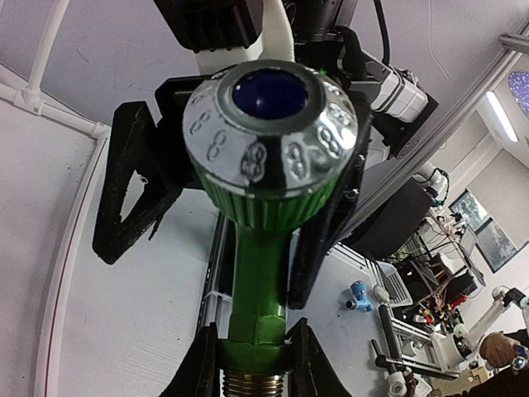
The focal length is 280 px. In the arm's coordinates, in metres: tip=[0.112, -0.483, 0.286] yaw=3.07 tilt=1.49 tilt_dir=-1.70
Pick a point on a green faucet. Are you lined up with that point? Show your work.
Green faucet: pixel (263, 223)
Going straight down, the gripper lands at: (258, 335)
Error right in the image ≈ -0.024 m
Error up in the image ≈ 0.010 m
Image right, in the arm's axes = (cos(yaw), sin(yaw)) = (cos(3.07), sin(3.07)) = (-0.997, 0.072)
Image up, in the arm's axes = (-sin(yaw), cos(yaw)) = (-0.072, -0.997)
Move = error right * image right + error up * image up = -0.024 * (-0.997, 0.072) + 0.010 * (-0.072, -0.997) = (0.023, -0.012) m
Target = tip + move = (0.112, -0.483) + (0.023, -0.012) = (0.135, -0.495) m
Length of the move = sqrt(0.023^2 + (-0.012)^2) = 0.026 m
Lined up (within 0.02 m)? 0.026 >= 0.02, so no
